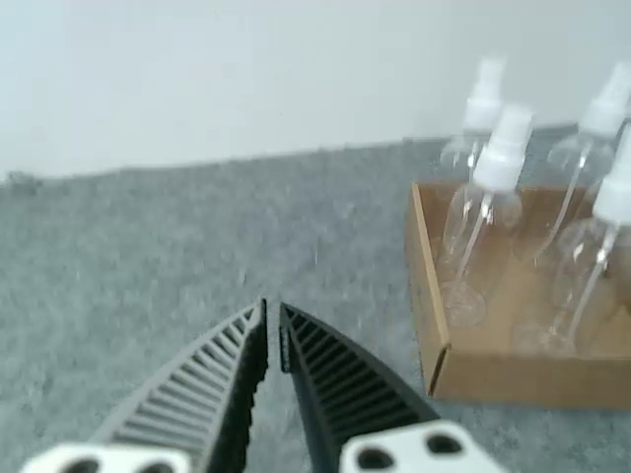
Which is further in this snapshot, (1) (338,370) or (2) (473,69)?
(2) (473,69)

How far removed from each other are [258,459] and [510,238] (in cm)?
24.8

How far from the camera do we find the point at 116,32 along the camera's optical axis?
1.331 feet

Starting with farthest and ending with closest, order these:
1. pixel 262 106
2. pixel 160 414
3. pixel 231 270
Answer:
pixel 262 106 → pixel 231 270 → pixel 160 414

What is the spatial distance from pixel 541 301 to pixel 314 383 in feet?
0.923

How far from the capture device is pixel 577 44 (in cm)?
46.4

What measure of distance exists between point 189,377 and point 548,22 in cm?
50.2

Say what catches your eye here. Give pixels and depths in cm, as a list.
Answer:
- white wall [198,80]: 43.6 cm

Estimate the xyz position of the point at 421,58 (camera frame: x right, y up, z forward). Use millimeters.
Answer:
(115, 178, 455)

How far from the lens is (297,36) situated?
0.428 metres

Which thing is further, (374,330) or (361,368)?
(374,330)

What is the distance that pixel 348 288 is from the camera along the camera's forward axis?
12.84 inches

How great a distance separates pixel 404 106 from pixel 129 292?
13.12 inches

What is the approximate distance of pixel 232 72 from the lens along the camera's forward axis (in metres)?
0.437

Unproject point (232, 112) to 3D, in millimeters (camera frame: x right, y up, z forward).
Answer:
(-76, 124, 457)

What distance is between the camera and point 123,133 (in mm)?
454

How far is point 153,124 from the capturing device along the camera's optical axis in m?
0.452

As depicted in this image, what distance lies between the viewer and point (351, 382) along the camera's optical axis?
0.091 meters
